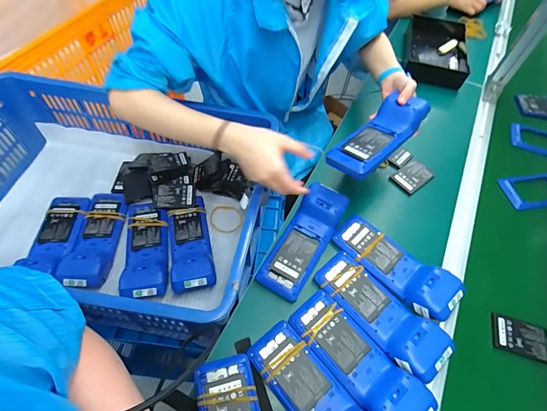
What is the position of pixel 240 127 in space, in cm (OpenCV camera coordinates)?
(-4.9, -11.6, 48.7)

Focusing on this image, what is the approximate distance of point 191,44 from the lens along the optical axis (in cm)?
52.0

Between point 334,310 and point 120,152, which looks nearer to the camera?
point 334,310

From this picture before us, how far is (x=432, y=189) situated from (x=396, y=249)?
184 mm

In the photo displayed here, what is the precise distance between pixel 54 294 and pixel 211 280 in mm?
294

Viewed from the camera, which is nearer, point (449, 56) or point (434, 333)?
point (434, 333)

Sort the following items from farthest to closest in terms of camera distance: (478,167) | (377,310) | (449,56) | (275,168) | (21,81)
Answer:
(449,56), (478,167), (21,81), (377,310), (275,168)

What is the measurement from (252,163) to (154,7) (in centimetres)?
27.2

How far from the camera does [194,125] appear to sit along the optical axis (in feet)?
1.622

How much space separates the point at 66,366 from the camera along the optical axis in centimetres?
28.5

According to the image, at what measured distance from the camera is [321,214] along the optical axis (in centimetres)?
60.7

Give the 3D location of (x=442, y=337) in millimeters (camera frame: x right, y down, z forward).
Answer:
(249, 195, 482)

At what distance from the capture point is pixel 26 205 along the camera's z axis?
0.698 meters

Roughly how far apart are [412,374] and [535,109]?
2.526 ft

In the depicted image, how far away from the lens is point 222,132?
0.483 metres

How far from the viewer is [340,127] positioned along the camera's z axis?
0.831m

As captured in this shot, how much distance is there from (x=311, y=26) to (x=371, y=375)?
61.4 cm

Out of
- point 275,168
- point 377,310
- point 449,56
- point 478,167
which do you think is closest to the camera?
point 275,168

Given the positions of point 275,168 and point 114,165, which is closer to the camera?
point 275,168

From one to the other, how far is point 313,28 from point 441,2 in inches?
27.53

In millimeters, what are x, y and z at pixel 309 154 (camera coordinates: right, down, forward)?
(55, -79, 503)

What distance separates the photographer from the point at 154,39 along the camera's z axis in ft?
1.616

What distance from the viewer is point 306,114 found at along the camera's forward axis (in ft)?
2.991
